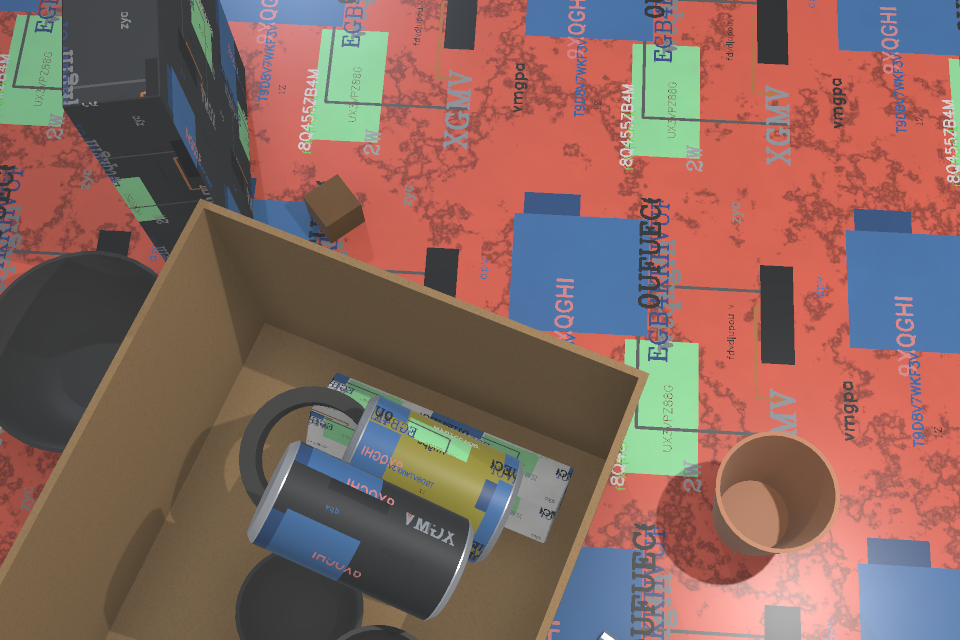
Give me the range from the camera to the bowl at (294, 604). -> 90.8 cm
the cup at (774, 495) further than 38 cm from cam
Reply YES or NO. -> YES
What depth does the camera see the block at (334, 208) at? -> 98.5 cm
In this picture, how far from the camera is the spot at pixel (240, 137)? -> 99.8 cm
